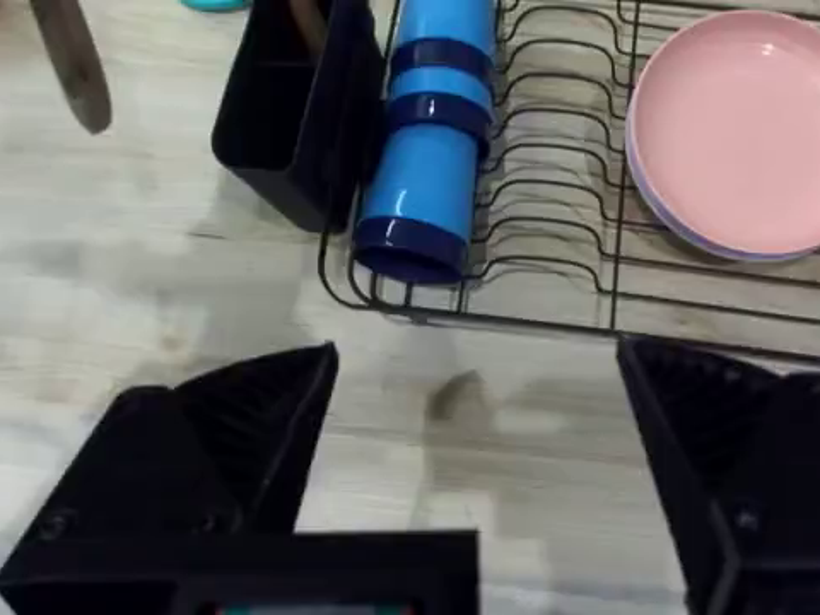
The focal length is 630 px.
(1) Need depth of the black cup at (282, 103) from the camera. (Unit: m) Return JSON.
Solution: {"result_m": 0.408}
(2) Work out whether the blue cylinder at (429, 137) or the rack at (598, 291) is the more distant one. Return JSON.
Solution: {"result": "rack"}
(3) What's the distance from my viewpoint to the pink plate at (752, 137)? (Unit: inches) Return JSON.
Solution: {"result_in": 17.7}
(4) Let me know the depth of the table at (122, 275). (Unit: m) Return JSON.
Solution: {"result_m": 0.475}
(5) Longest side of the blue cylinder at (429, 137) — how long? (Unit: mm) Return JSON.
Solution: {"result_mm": 110}
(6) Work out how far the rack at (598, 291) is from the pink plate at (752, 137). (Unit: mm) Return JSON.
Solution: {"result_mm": 155}
